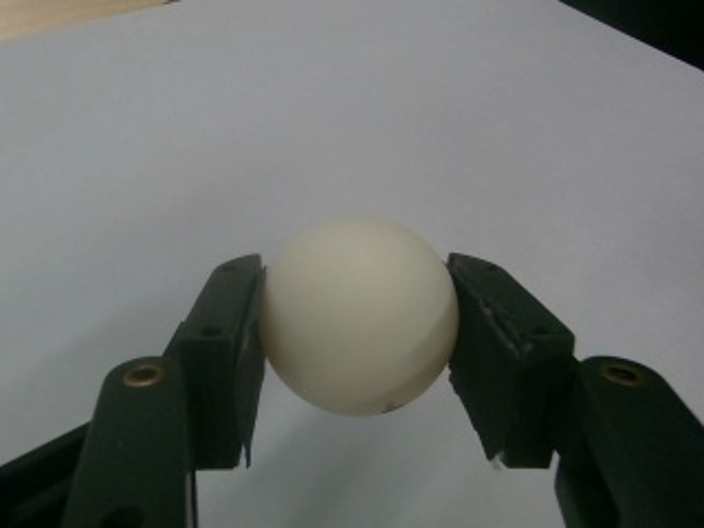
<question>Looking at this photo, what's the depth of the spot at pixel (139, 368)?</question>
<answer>6.9 cm</answer>
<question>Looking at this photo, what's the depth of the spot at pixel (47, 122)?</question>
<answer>21.2 cm</answer>
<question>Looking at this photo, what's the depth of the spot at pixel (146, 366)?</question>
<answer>6.9 cm</answer>
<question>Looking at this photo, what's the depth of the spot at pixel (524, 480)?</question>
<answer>15.9 cm</answer>
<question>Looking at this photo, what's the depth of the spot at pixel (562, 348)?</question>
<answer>6.6 cm</answer>
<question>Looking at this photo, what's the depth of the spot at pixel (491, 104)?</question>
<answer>29.2 cm</answer>
